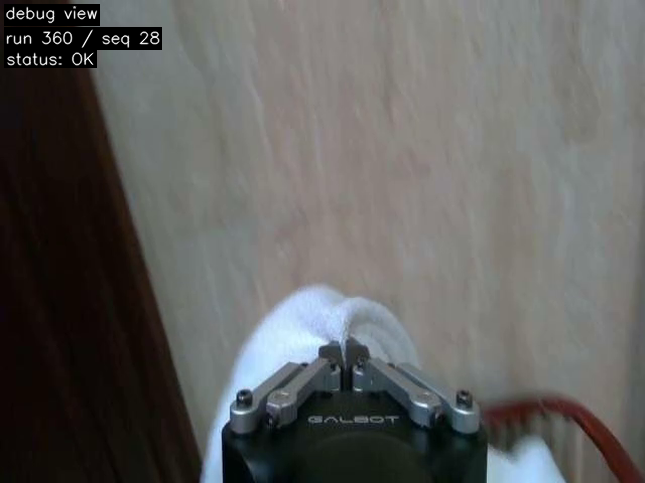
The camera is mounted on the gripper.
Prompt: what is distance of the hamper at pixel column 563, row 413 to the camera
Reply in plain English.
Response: 0.341m, roughly.

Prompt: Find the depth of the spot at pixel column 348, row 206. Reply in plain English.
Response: The depth is 0.318m.

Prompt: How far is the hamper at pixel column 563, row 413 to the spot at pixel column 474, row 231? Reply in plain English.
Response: Straight line: 0.177m.

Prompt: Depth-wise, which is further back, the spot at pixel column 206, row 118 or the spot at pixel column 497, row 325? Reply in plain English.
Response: It would be the spot at pixel column 497, row 325.

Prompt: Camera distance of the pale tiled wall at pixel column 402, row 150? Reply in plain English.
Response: Looks like 0.307m.

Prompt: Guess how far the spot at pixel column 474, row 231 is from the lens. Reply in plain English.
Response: I'd say 0.328m.

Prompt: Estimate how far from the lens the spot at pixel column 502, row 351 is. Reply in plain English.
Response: Roughly 0.357m.

